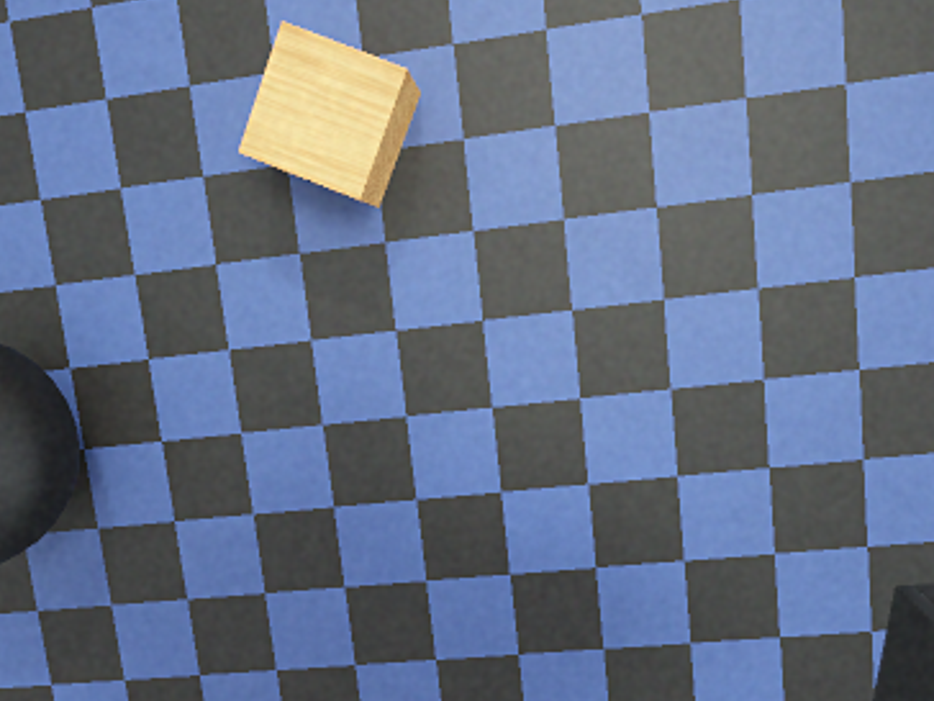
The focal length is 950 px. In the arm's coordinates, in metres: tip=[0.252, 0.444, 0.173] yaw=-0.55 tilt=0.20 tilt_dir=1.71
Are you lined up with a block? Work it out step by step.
Block: pixel (329, 114)
Spot straight below the gripper: (466, 433)
Gap right in the picture: about -0.031 m
Gap up in the picture: about 0.075 m
Picture right, in the arm's axes = (cos(yaw), sin(yaw)) = (cos(-0.55), sin(-0.55)) = (0.853, -0.523)
Picture up, in the arm's axes = (-sin(yaw), cos(yaw)) = (0.523, 0.853)
Move = gap right * picture right + gap up * picture up = -0.031 * (0.853, -0.523) + 0.075 * (0.523, 0.853) = (0.013, 0.080) m
New position = tip + move = (0.252, 0.444) + (0.013, 0.080) = (0.265, 0.524) m
Length of the move = sqrt(0.013^2 + 0.080^2) = 0.081 m
Lined up (within 0.02 m)? 0.081 >= 0.02, so no
